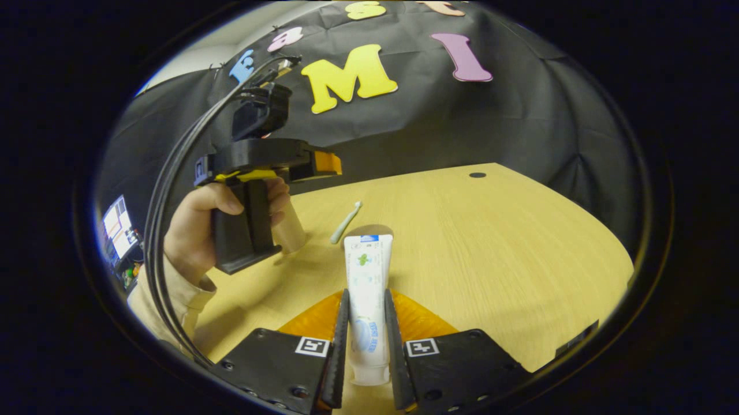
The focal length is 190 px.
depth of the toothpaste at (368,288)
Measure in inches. Somewhere near 5.1 inches.
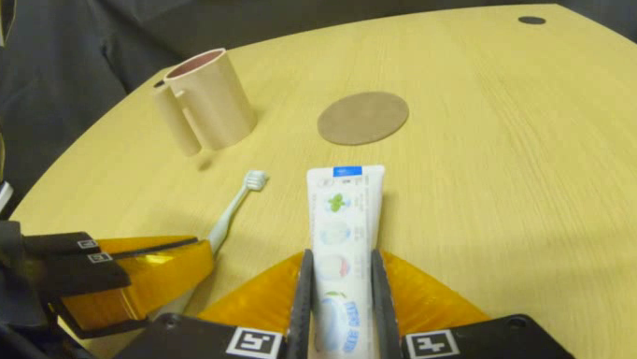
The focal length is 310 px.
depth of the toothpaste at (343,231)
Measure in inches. Somewhere near 5.6 inches.
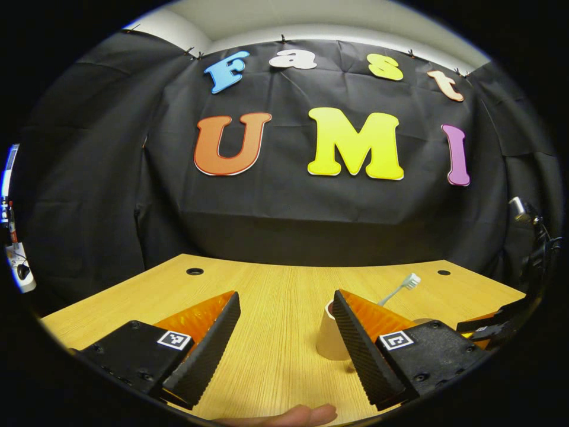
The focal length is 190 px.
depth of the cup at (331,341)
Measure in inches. Somewhere near 7.6 inches.
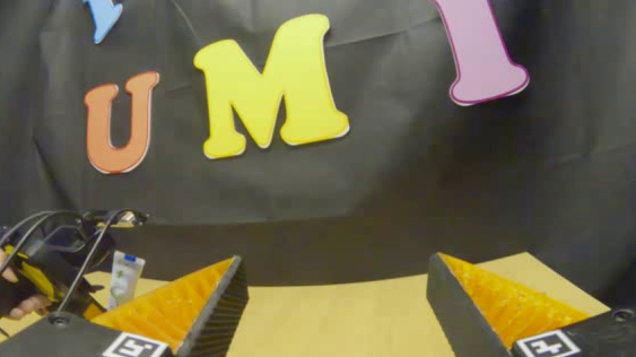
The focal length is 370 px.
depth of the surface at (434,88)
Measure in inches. Somewhere near 24.7 inches.
